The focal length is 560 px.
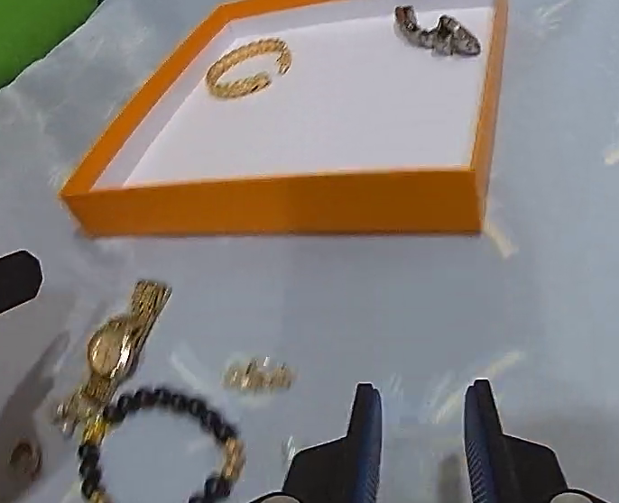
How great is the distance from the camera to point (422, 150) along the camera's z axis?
0.244 m

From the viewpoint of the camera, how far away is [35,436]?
0.207 meters

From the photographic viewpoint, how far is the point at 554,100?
0.240m

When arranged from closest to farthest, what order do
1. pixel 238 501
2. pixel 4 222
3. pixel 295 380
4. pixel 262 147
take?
pixel 238 501 → pixel 295 380 → pixel 262 147 → pixel 4 222

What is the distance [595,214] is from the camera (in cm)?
18.8

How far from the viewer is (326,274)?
0.699 feet

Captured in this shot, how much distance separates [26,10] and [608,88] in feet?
2.087

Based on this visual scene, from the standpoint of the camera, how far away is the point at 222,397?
19.1cm

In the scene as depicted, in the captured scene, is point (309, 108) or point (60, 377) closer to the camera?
point (60, 377)

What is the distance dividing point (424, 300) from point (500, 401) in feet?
0.156

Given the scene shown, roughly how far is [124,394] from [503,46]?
0.818ft

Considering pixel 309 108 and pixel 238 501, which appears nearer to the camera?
pixel 238 501

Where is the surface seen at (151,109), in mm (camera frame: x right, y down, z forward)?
(-100, -86, 327)

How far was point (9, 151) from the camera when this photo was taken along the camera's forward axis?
0.422 meters

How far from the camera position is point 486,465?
0.085 meters

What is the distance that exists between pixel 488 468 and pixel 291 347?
0.386 ft

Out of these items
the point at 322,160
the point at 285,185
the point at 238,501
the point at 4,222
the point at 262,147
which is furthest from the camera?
the point at 4,222

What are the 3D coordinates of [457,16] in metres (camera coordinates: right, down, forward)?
(0.088, -0.149, 0.321)

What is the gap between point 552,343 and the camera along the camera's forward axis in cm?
16.1

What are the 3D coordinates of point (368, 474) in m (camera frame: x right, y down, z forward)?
(0.009, 0.037, 0.087)

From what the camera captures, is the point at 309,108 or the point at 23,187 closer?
the point at 309,108

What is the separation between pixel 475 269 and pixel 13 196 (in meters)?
0.325

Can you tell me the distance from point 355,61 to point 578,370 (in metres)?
0.231
